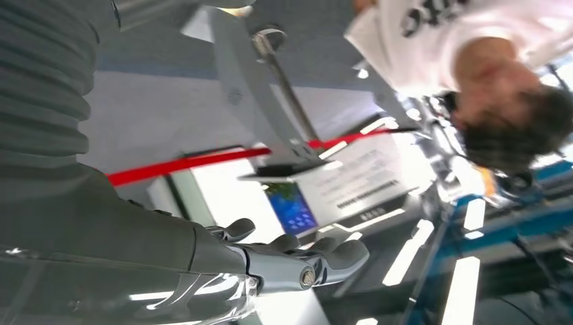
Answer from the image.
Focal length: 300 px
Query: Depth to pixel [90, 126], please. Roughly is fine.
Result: ~2.16 m
